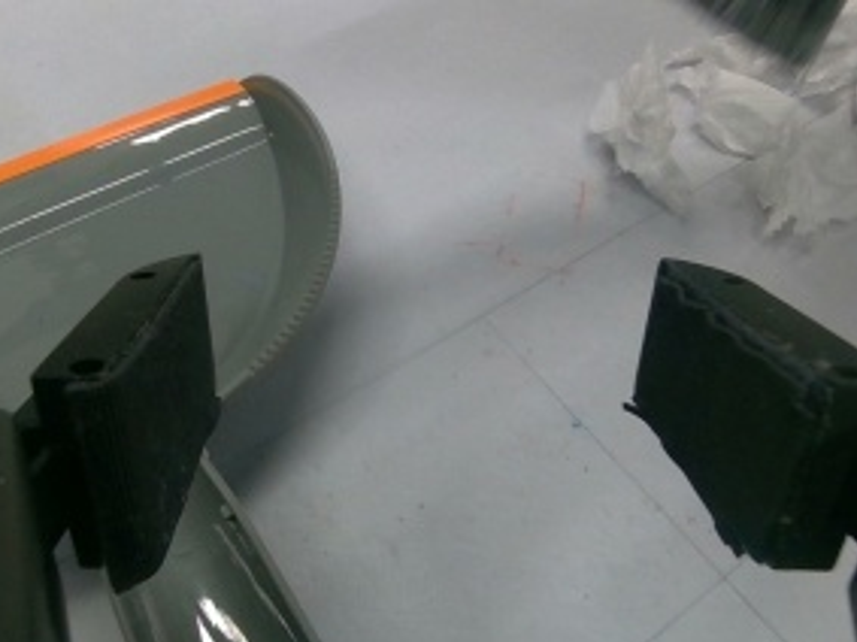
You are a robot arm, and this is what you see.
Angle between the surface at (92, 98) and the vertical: 90 degrees
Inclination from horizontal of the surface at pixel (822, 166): 4 degrees
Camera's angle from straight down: 36 degrees
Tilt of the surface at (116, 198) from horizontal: 8 degrees
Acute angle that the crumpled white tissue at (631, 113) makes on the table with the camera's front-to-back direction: 1 degree
